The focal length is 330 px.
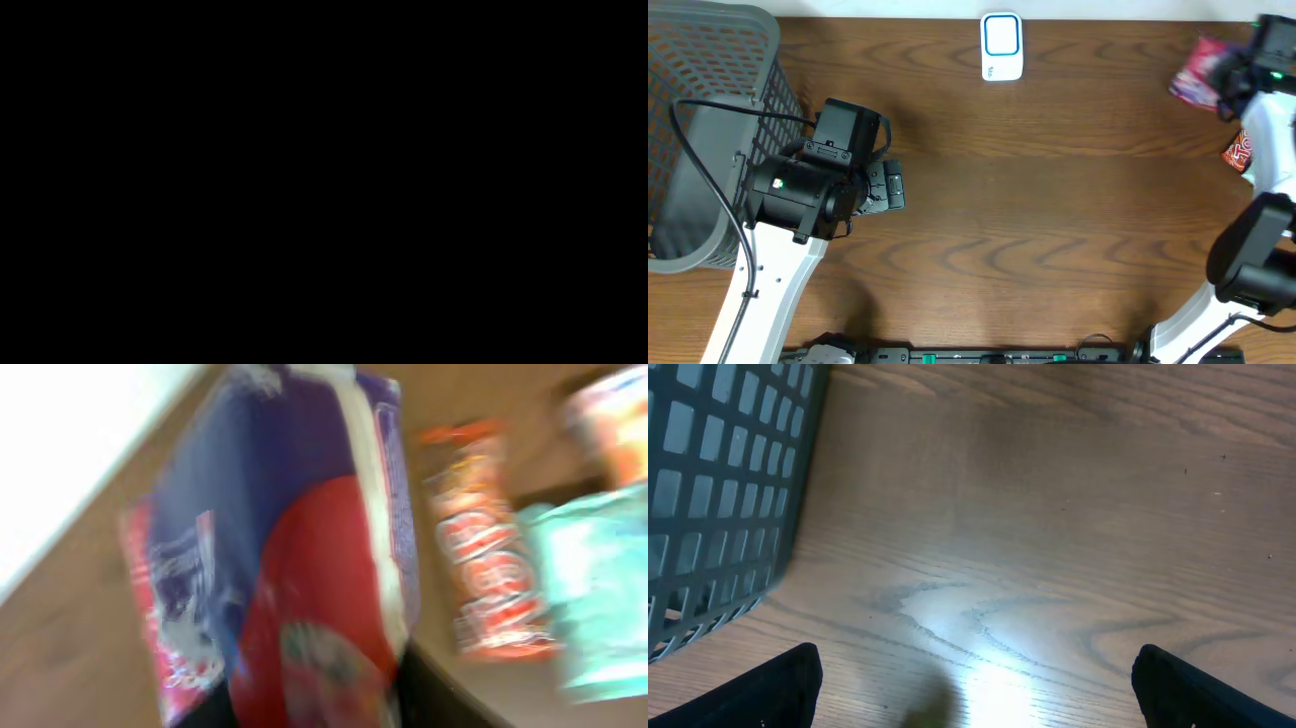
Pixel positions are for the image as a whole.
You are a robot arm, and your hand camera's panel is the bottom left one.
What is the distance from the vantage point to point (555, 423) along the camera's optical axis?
25.4 centimetres

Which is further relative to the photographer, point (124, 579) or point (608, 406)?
point (124, 579)

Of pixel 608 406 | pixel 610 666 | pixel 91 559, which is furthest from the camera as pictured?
pixel 91 559

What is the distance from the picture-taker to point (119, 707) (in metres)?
0.28

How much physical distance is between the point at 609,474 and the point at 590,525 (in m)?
0.05

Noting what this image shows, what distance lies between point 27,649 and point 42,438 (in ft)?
0.64

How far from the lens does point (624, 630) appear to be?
203 millimetres

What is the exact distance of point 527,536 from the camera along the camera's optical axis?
24.2cm

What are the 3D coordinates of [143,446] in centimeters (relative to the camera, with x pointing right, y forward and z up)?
(-17.8, 32.7, 9.9)

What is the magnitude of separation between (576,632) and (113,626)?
364 millimetres

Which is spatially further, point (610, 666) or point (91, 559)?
point (91, 559)

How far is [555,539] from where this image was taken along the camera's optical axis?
222 mm

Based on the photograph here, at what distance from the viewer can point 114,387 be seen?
0.914 ft

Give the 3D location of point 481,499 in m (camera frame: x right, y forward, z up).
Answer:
(0.124, 0.253, 0.035)

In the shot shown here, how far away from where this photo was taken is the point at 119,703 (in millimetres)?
277

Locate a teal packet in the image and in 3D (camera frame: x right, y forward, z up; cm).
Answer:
(607, 597), at (18.5, 21.0, -3.4)

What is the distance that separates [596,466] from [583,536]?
66mm

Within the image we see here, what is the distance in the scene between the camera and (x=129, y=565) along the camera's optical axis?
30.3 centimetres
